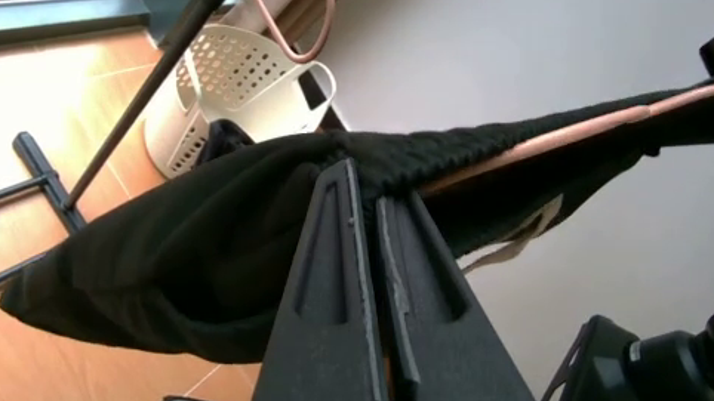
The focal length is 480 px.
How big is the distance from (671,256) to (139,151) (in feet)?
4.761

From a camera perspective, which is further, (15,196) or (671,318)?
(671,318)

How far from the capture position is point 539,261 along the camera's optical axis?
5.077ft

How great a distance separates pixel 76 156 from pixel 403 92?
0.958m

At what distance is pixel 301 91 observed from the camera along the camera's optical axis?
4.509 feet

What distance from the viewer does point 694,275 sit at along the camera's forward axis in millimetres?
1326

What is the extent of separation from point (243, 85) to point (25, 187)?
0.637 meters

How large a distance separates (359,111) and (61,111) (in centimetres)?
90.0

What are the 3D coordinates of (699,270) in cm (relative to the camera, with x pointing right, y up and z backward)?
(89.2, -18.2, -131.1)

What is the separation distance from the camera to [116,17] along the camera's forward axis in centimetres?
132.5

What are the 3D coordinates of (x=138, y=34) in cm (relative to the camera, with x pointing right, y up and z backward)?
(-66.3, 50.4, -142.0)

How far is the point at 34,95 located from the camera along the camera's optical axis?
1128mm

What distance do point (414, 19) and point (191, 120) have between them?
739mm

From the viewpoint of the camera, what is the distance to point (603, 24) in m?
1.199

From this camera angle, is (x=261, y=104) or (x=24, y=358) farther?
(x=261, y=104)

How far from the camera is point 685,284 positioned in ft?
4.415

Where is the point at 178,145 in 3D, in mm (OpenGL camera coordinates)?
(-435, 134, -1151)

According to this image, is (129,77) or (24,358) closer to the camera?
(24,358)

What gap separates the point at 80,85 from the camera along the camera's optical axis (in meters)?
1.222

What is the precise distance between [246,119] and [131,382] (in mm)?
782

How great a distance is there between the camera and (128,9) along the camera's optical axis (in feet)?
4.452
